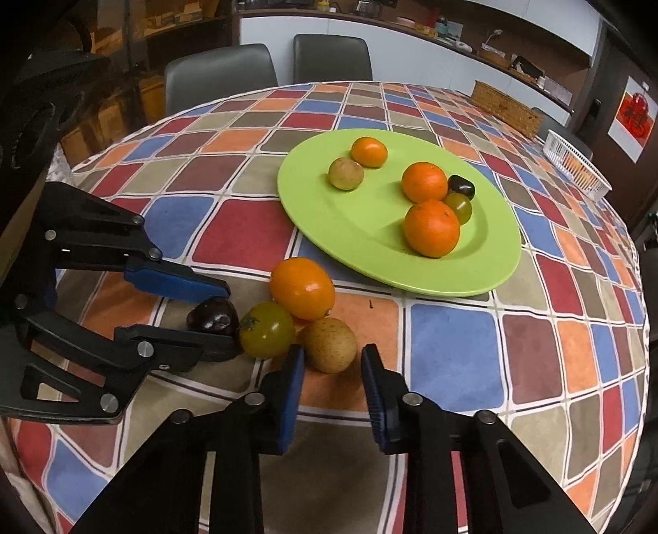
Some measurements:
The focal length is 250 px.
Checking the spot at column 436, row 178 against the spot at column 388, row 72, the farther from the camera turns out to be the spot at column 388, row 72.
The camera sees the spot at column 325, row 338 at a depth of 11.5 cm.
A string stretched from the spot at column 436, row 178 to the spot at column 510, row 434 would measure 18.6 cm.
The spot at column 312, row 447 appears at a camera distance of 10.5 cm.
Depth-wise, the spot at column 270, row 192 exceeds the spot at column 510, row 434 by 14.7 cm.
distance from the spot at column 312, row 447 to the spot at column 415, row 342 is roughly 8.2 cm
